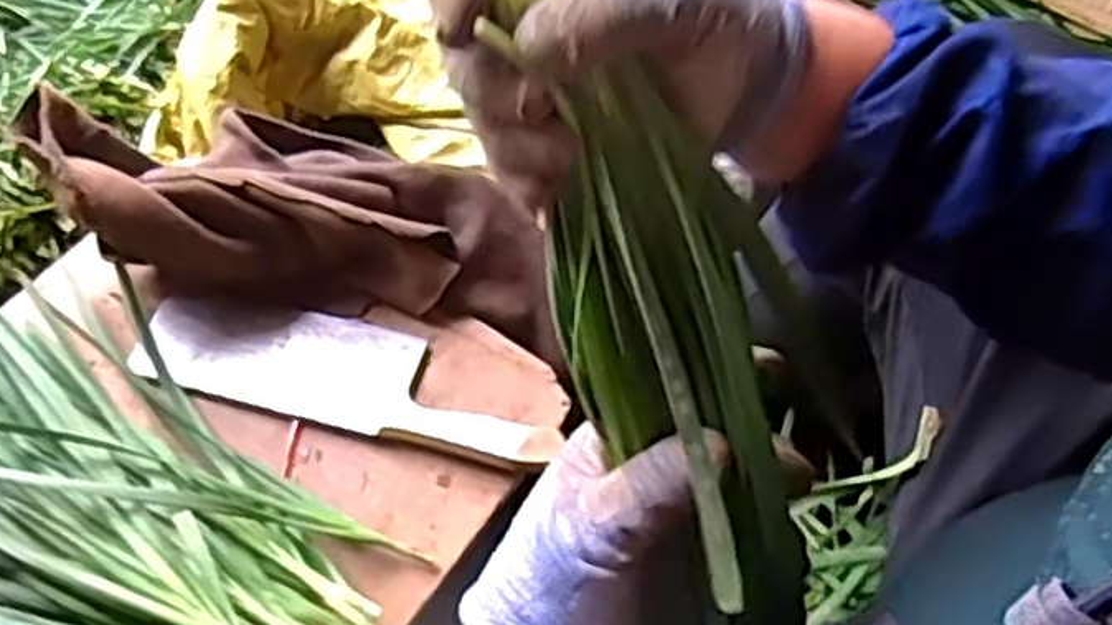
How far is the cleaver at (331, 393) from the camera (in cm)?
64.7
